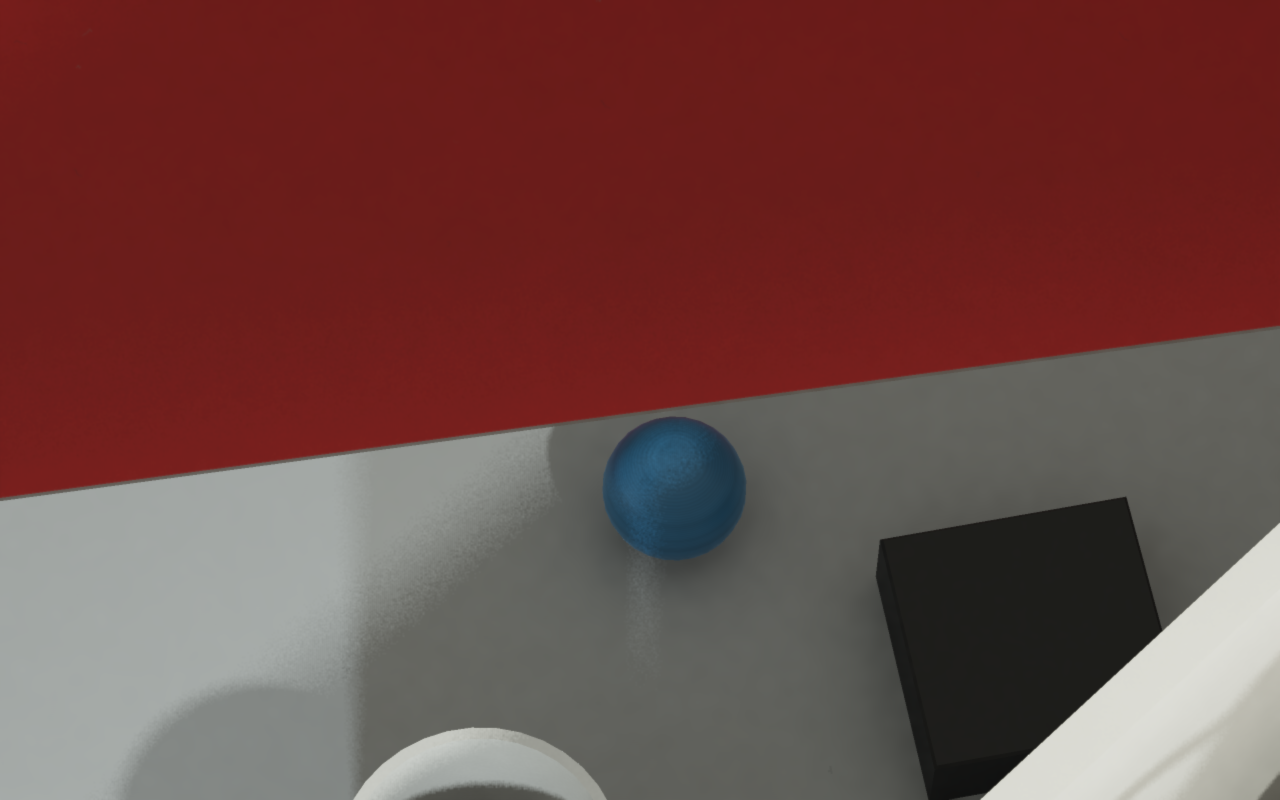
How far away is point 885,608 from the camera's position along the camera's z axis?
3.717ft

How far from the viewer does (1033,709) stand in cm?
109.7

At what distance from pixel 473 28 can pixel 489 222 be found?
0.348 ft

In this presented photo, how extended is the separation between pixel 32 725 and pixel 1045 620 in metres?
0.28

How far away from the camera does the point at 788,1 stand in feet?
6.42

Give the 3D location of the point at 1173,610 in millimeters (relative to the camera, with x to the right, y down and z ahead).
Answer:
(148, 58, 1138)

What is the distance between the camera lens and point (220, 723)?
1.12 m

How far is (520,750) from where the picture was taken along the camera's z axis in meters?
1.04

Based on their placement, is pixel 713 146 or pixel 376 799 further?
pixel 713 146

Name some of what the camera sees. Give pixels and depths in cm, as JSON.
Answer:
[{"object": "ball", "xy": [674, 488], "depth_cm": 111.4}]

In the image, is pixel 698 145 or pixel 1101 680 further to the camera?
pixel 698 145

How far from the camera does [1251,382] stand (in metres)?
1.17

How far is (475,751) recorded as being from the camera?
1.04 meters

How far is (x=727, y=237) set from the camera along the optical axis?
1.90 metres

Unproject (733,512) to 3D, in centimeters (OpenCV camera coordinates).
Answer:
(2.6, 3.1, 112.4)

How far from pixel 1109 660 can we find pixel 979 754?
45 mm

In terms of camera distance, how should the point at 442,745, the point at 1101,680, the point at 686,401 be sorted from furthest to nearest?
the point at 686,401 → the point at 1101,680 → the point at 442,745
